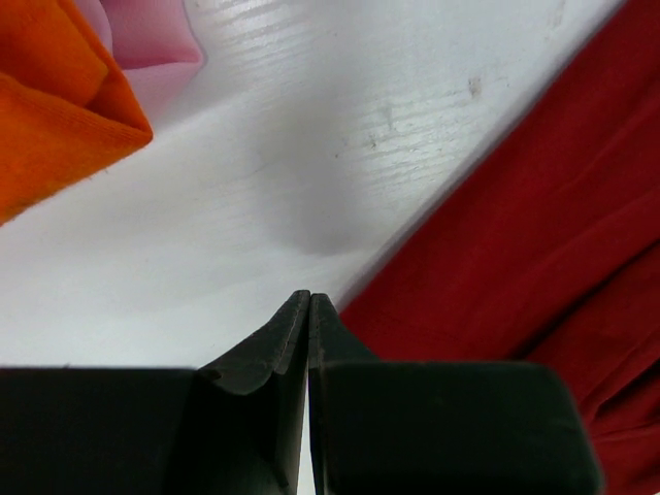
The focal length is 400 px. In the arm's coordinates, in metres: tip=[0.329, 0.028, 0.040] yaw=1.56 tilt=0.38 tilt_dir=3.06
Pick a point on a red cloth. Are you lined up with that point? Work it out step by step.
Red cloth: at (534, 265)
Going straight down, the gripper lands at: (311, 266)
Offset right in the image: about 0.090 m
Offset up in the image: about 0.005 m
Image right, in the arm's axes = (cos(yaw), sin(yaw)) = (cos(1.56), sin(1.56)) = (0.011, 1.000)
Image up, in the arm's axes = (-sin(yaw), cos(yaw)) = (-1.000, 0.011)
Move = offset right * image right + offset up * image up = 0.090 * (0.011, 1.000) + 0.005 * (-1.000, 0.011) = (-0.004, 0.090) m
New position = tip + move = (0.329, 0.028) + (-0.004, 0.090) = (0.325, 0.118) m
Length of the move = sqrt((-0.004)^2 + 0.090^2) = 0.090 m
Lined up (within 0.02 m)? 0.090 >= 0.02, so no
